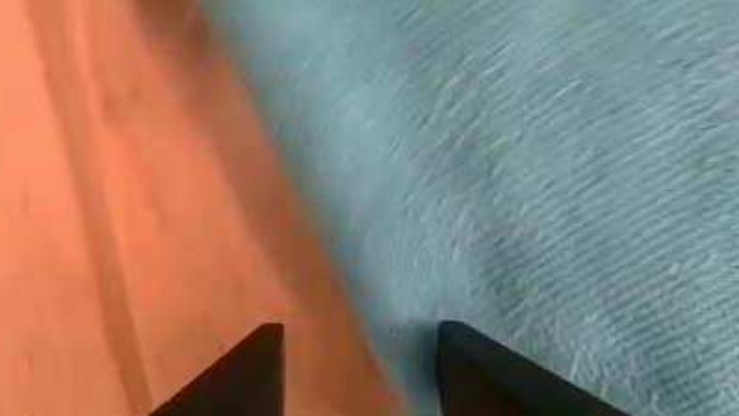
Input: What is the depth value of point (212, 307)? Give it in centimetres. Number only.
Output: 11.5
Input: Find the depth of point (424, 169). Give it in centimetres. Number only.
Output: 10.7
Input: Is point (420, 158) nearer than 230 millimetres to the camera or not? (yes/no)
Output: yes
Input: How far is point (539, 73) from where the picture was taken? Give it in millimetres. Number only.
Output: 108
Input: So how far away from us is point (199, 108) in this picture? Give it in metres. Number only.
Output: 0.115
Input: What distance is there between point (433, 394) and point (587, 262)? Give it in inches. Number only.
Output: 1.4
